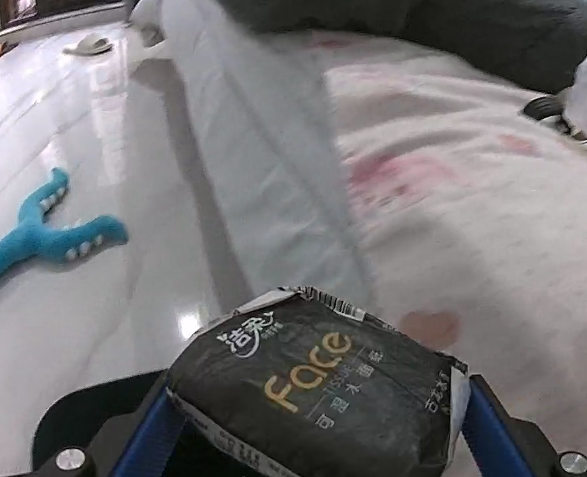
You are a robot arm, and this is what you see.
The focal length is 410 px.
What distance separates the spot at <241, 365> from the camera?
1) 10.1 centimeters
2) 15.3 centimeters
1
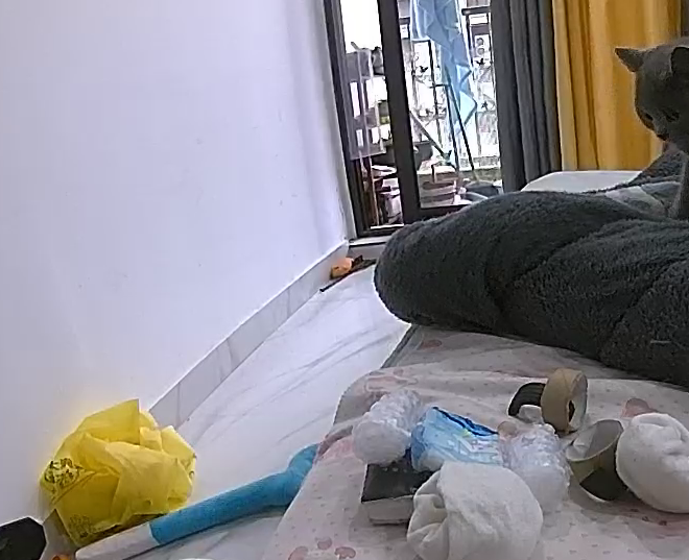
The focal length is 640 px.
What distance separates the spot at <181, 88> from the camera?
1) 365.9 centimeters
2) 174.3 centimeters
2
